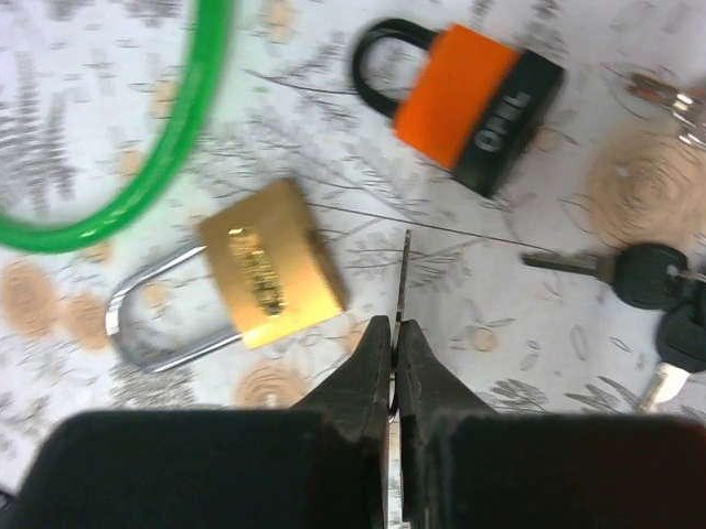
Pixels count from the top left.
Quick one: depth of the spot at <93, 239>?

around 22.7 cm

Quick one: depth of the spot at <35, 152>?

around 24.4 cm

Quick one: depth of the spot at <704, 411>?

around 15.3 cm

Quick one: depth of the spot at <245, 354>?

around 21.6 cm

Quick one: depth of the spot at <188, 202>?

around 21.7 cm

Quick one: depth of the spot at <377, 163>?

around 18.4 cm

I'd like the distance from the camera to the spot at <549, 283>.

around 16.6 cm

